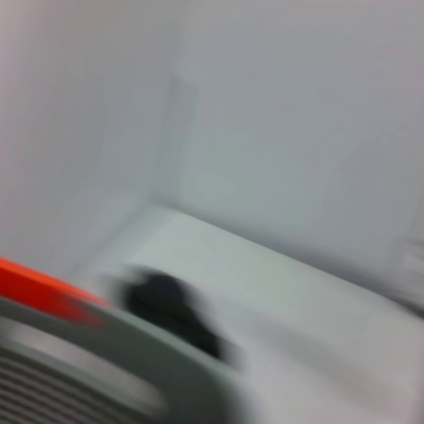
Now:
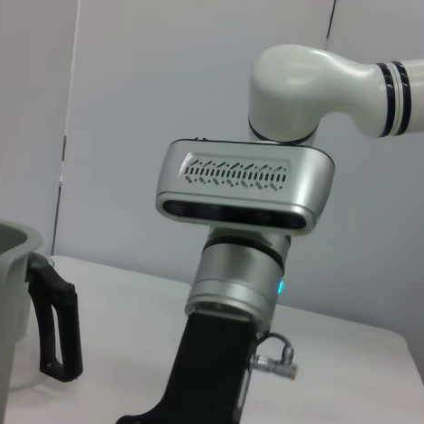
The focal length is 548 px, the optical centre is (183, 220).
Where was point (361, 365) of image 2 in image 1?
out of view
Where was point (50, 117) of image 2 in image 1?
[205, 76]
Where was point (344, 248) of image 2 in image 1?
out of view
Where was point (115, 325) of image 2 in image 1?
[256, 333]
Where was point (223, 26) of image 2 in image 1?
out of view
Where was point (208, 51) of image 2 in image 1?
[406, 23]
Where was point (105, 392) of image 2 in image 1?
out of view
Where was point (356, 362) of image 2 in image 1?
out of view
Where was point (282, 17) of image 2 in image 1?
out of view
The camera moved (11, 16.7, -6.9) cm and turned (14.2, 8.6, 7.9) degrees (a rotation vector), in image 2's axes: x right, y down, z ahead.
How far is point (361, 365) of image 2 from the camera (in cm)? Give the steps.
Same point in image 1: out of view, so can't triangulate
Depth by eye ≈ 72.1 cm
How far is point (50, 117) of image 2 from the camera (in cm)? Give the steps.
Same point in image 1: (205, 76)
Lens distortion: small
Without the rotation = (205, 76) rotated by (-14.2, -8.6, -7.9) degrees = (113, 218)
Disparity in y = 218 − 117 = 101 px
Pixels from centre = 218 − 220 = -2 px
Depth = (focal length × move down − pixels from centre × move ahead) / disparity = (548 × 16.7 − (-2) × (-6.9)) / 101 = (9151.6 − 13.8) / 101 = 9137.8 / 101 = 90.5 cm
